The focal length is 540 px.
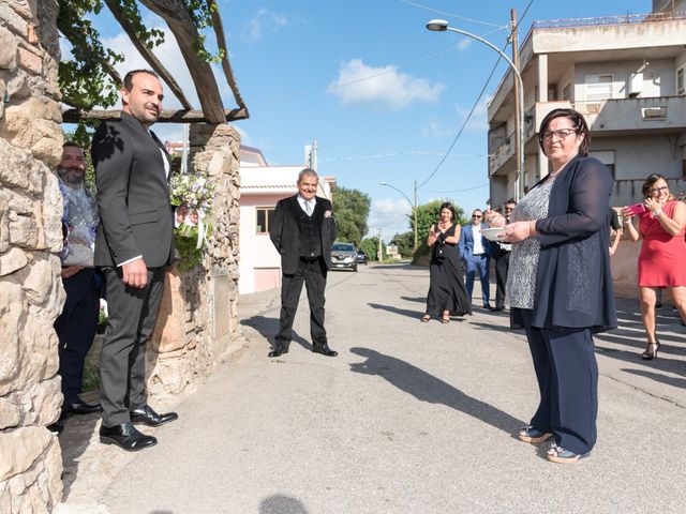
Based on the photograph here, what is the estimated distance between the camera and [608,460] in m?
3.05

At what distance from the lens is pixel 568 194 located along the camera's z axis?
304 centimetres

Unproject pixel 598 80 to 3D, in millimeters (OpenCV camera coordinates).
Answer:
(10687, -7371, 22781)

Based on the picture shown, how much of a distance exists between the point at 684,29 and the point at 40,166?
81.8 feet

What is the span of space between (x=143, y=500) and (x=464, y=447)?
5.95 ft

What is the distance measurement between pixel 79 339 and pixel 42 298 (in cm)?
157

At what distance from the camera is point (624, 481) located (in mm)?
2777

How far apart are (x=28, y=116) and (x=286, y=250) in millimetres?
3790

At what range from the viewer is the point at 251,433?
11.4 ft

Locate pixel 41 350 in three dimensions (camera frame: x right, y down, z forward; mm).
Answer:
(-1265, 393, 2285)

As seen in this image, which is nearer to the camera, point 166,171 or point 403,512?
point 403,512

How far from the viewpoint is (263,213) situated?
2938 centimetres

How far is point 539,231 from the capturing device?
9.98ft

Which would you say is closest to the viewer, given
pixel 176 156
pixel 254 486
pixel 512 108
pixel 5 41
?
pixel 5 41

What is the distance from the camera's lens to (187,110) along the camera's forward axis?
655 cm

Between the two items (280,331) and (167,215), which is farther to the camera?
(280,331)

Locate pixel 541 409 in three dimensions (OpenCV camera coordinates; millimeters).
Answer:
(1224, 940, 3355)

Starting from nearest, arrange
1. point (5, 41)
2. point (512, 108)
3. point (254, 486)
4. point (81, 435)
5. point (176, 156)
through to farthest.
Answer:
1. point (5, 41)
2. point (254, 486)
3. point (81, 435)
4. point (176, 156)
5. point (512, 108)

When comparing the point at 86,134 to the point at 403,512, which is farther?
the point at 86,134

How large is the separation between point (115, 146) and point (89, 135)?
3538 millimetres

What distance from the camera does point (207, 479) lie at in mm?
2807

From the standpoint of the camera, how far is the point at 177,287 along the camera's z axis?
4.30m

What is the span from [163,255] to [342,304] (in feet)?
27.2
